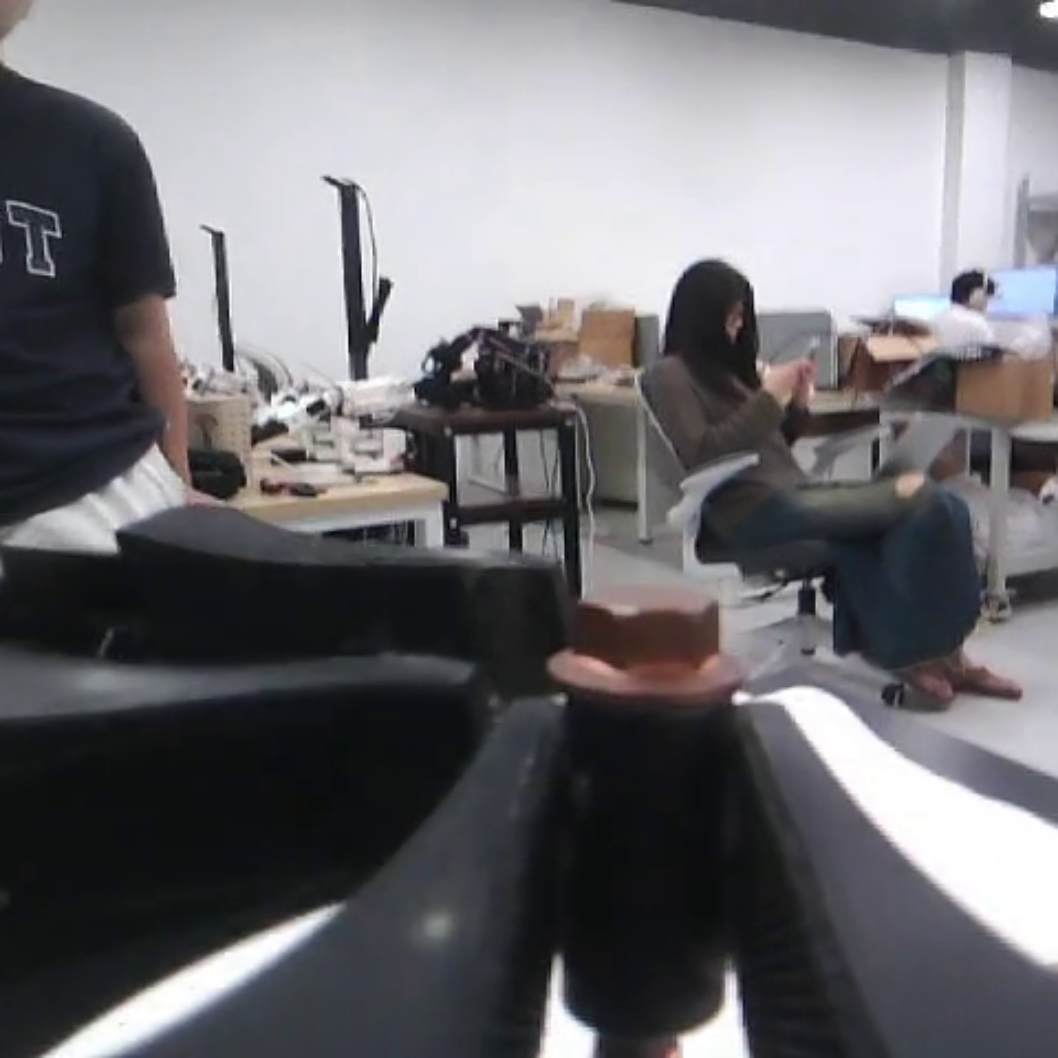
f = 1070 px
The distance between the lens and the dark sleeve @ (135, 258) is 1.42 m.
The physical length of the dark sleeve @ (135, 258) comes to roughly 0.22 m.
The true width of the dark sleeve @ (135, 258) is 0.08 m.
